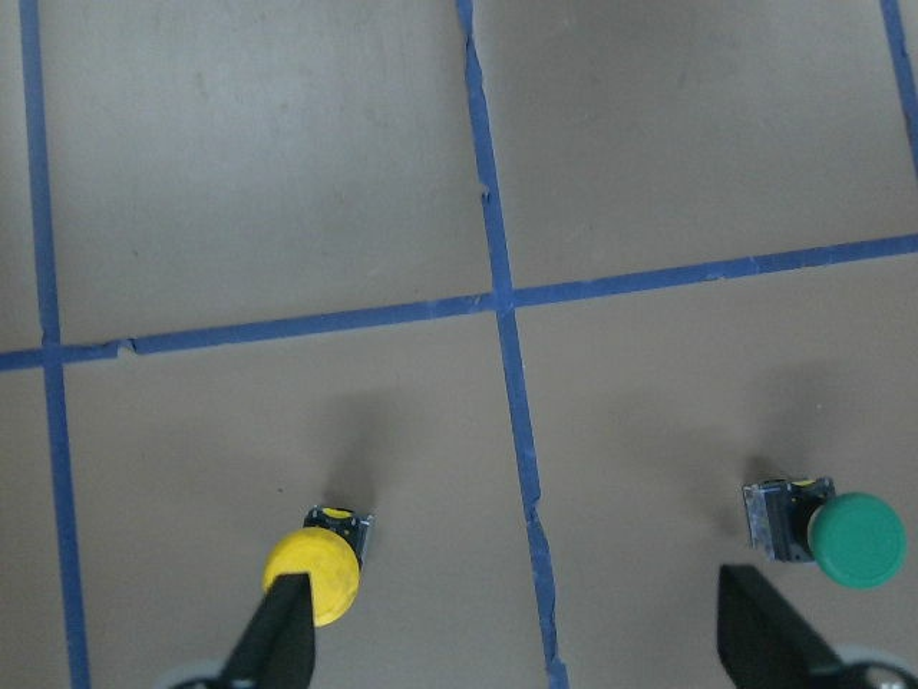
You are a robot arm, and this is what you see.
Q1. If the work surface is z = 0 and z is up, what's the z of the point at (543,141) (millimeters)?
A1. ~0 millimetres.

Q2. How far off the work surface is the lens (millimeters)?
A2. ~352 millimetres.

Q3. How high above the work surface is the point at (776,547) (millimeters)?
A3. ~27 millimetres.

